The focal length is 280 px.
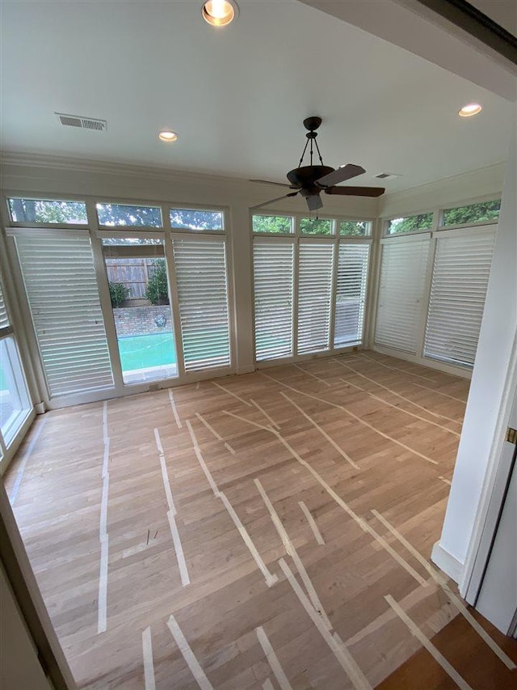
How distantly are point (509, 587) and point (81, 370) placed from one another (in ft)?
13.5

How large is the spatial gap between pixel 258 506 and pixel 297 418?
125 cm

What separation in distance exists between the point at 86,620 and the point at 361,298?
534 cm

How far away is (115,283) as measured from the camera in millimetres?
3486

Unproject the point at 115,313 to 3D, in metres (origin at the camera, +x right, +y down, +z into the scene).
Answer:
(-1.84, -0.40, 3.55)

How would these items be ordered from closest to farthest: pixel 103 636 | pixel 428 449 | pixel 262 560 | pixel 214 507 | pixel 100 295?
pixel 103 636 → pixel 262 560 → pixel 214 507 → pixel 428 449 → pixel 100 295

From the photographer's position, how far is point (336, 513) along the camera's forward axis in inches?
76.1

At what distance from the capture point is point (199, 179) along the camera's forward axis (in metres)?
3.57

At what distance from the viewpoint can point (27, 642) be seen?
2.03 ft

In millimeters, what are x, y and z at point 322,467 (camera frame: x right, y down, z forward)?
(550, 1051, 2365)

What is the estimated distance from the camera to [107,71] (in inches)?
66.9

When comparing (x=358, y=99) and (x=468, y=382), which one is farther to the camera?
(x=468, y=382)

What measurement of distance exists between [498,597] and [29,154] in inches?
191

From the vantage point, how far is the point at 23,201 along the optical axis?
2986 millimetres

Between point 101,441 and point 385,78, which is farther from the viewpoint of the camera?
point 101,441

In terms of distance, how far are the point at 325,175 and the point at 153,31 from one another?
1.30 m

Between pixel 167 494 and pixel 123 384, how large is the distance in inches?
81.5

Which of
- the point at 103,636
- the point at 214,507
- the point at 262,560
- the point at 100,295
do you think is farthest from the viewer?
the point at 100,295

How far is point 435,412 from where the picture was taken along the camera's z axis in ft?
10.4

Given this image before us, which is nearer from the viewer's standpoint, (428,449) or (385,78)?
(385,78)

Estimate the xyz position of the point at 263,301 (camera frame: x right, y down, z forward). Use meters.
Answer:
(0.08, -0.70, 4.41)

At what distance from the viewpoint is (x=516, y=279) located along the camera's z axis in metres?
1.11

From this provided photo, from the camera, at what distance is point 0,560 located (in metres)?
0.59
